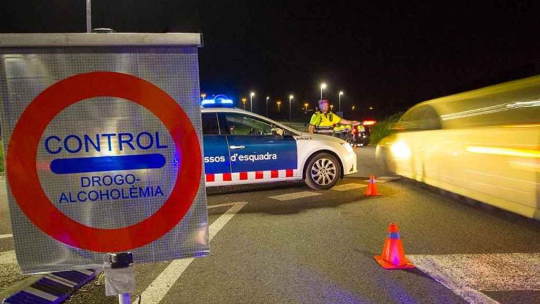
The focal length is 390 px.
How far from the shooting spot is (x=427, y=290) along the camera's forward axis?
3506mm

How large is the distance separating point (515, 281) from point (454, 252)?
84 centimetres

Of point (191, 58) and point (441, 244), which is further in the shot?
point (441, 244)

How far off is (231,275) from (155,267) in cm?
90

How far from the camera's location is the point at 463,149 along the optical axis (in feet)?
19.6

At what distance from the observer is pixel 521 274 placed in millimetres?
3793

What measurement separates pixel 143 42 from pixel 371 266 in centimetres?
332

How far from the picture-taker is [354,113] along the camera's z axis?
76.9 m

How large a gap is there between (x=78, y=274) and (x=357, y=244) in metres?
3.07

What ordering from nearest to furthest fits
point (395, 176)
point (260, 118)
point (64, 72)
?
point (64, 72)
point (260, 118)
point (395, 176)

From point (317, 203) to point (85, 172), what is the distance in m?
5.62

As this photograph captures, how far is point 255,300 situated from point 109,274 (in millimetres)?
1810

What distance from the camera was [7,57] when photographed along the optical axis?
169 centimetres

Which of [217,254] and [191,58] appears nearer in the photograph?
[191,58]

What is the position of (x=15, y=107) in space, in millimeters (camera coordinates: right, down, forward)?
(-1105, -191, 1707)

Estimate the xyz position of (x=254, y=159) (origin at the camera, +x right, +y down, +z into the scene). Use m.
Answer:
(-0.30, 0.15, 7.79)

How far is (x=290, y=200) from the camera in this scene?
24.3ft

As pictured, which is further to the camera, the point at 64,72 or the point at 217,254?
the point at 217,254

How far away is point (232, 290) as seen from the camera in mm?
3600

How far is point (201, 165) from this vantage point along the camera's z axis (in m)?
1.87

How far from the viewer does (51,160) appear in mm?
1747

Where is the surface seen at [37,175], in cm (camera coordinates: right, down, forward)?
(-103, 10, 174)

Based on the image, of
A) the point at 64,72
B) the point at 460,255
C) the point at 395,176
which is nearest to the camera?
the point at 64,72
